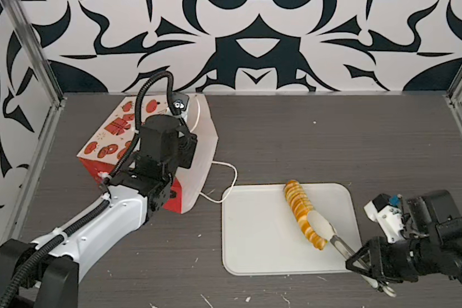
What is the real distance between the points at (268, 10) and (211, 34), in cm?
16.4
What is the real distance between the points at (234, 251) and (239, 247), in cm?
1.6
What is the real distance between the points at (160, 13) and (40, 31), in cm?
33.2
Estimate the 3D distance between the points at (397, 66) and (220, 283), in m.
0.777
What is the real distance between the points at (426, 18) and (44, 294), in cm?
106.2
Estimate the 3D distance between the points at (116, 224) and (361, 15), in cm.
82.7
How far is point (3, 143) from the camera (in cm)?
101.3
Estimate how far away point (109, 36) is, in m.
1.120
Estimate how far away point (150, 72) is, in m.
1.195
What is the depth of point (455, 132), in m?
1.186
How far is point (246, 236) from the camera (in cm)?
93.7
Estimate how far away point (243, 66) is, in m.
1.196
